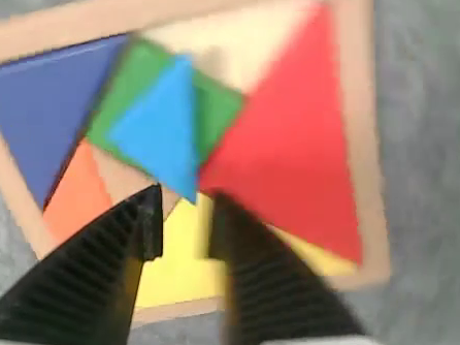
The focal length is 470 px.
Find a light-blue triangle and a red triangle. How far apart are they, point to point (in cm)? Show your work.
Light-blue triangle: pixel (154, 132), depth ~ 13.2 cm
Red triangle: pixel (280, 158), depth ~ 14.6 cm
Offset in the image plane ~ 3.9 cm
Depth offset = 14.6 - 13.2 = 1.4 cm
Straight-line distance = sqrt(offset in the image plane**2 + depth offset**2) = sqrt(3.9**2 + 1.4**2) = 4.1 cm
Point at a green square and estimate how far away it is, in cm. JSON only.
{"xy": [144, 60], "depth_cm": 13.0}
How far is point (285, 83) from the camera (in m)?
0.134
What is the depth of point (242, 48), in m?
0.135
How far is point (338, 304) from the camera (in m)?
0.087
